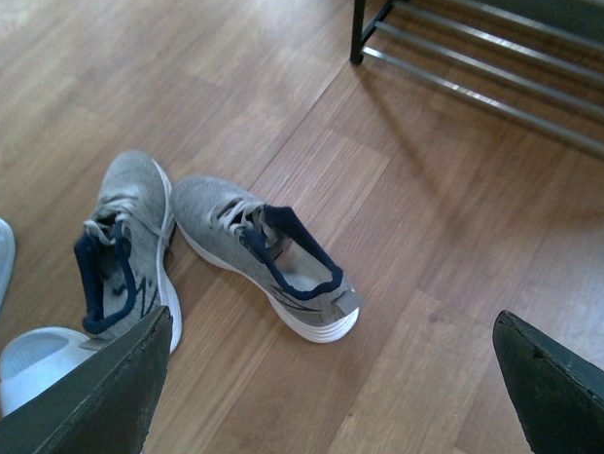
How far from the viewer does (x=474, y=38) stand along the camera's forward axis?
0.601 m

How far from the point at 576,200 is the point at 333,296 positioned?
364 mm

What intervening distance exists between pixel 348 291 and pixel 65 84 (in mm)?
569

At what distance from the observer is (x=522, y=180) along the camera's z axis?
0.496 meters

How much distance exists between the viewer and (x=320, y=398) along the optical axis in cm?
39.8

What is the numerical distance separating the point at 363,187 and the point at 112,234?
0.984ft

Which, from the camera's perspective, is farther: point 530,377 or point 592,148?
point 592,148

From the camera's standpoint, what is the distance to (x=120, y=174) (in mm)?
463

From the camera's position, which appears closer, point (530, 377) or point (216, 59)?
point (530, 377)

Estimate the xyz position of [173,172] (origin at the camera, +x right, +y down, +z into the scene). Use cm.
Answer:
(-17.3, -7.3, 52.3)

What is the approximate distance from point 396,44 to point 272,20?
8.17 inches

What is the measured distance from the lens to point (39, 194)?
1.714ft

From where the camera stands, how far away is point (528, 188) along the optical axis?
491 mm

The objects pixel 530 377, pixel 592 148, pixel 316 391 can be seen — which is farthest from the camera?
pixel 592 148

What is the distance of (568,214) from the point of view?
0.474 metres

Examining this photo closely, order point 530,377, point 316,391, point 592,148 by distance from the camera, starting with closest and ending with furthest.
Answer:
point 530,377
point 316,391
point 592,148

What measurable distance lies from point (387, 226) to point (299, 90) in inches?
9.87

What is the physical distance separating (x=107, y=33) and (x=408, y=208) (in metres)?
0.576

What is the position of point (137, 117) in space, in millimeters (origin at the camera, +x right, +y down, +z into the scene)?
(-242, -161, 570)

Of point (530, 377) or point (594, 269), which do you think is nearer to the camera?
point (530, 377)

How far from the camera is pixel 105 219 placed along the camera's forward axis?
1.355 ft

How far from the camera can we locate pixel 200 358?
41.9 centimetres

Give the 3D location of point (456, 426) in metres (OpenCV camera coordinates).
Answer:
(0.156, 0.201, 0.384)
